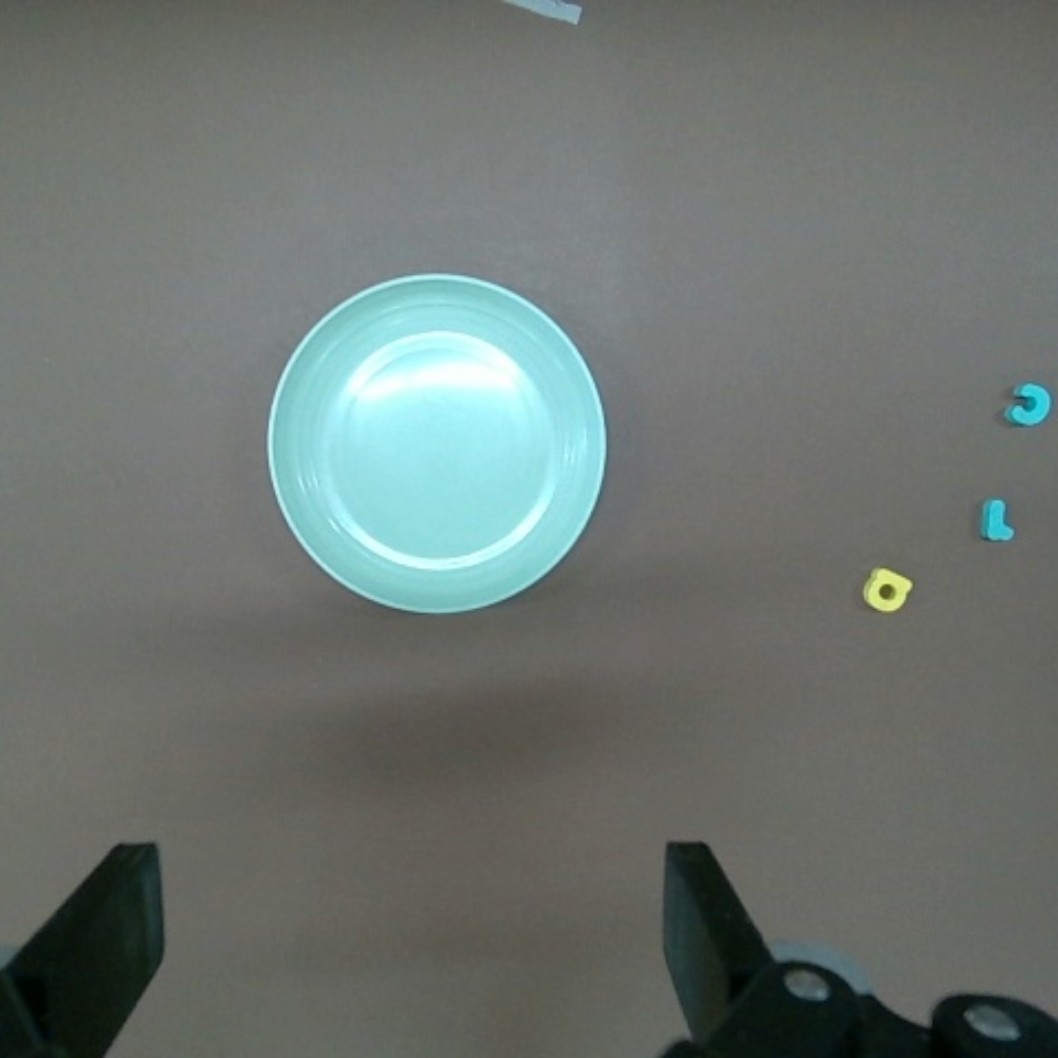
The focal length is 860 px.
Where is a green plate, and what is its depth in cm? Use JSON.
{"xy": [435, 439], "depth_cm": 52.0}
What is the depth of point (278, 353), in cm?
51.7
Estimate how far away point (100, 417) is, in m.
0.521
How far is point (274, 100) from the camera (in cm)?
49.9
